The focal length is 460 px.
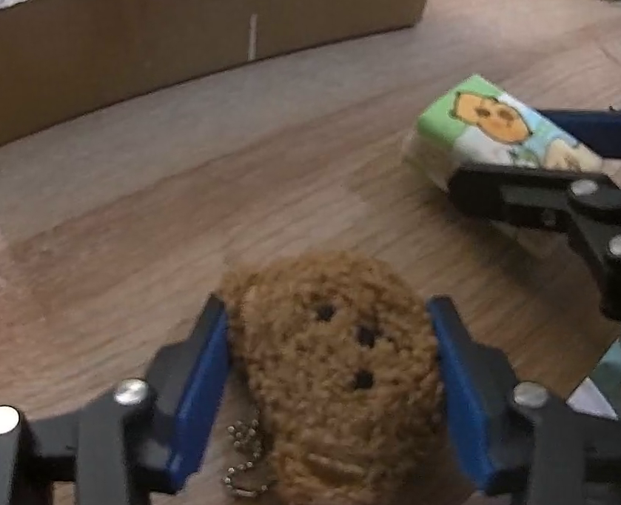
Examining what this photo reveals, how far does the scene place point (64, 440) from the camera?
72 millimetres

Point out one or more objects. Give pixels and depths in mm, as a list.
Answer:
- brown fuzzy plush toy (336, 382): 99 mm
- wooden table (108, 219): 153 mm

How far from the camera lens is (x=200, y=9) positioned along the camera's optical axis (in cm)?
16.4

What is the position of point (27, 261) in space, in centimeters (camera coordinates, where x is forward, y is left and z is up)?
(14.0, 10.1, -0.6)

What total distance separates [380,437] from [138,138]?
0.148 meters

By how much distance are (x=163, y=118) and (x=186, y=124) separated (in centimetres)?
1.2

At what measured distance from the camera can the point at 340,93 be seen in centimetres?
19.9

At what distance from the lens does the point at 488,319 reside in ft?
0.463

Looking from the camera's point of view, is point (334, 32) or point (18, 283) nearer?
point (18, 283)

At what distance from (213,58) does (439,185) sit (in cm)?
11.9

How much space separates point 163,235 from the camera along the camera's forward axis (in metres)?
0.151

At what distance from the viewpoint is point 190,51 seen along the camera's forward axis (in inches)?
7.21

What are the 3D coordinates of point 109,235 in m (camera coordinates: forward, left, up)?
(0.149, 0.071, 0.005)

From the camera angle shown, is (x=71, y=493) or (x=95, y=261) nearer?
(x=71, y=493)

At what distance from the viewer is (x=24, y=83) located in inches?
5.88

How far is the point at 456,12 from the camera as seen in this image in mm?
258

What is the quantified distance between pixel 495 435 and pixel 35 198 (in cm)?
17.2

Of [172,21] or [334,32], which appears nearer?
[172,21]
